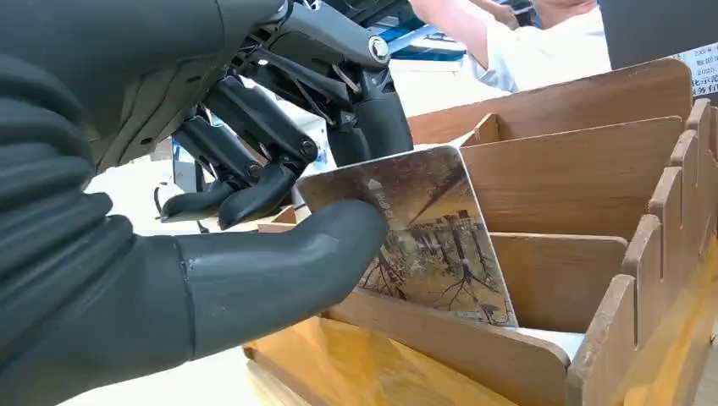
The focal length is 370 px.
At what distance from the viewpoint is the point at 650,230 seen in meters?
0.091

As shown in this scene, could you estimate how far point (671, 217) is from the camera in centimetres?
10.3

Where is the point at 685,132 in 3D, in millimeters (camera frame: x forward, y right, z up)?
(119, 104, 25)

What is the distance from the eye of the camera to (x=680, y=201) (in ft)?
0.360

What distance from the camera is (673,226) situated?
10.6 centimetres

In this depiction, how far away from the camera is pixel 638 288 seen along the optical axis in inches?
3.37

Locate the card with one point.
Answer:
[415,238]

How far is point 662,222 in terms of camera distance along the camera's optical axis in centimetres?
9.7

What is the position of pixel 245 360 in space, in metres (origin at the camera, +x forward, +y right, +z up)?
(0.231, -0.078, -0.096)

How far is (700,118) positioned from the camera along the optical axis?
0.403ft

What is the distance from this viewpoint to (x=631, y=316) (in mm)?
84
